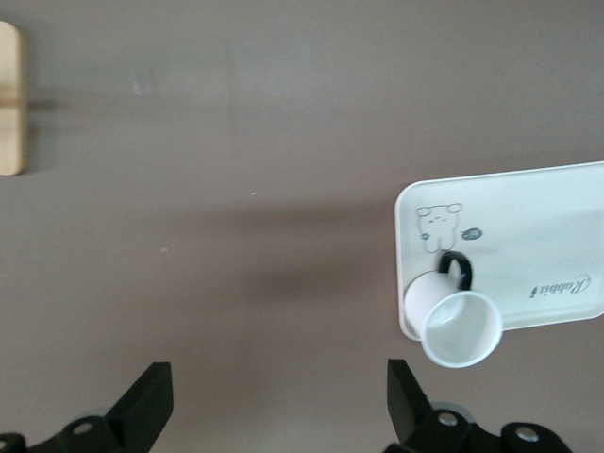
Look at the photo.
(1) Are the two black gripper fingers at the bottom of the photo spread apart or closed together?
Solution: Spread apart
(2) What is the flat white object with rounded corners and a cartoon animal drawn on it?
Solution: A tray
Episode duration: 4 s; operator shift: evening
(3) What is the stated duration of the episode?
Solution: The stated duration of the episode is 4 seconds.
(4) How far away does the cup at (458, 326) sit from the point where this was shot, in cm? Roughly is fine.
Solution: 47 cm
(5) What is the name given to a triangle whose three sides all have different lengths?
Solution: A scalene triangle
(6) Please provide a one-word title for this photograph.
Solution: Tabletop
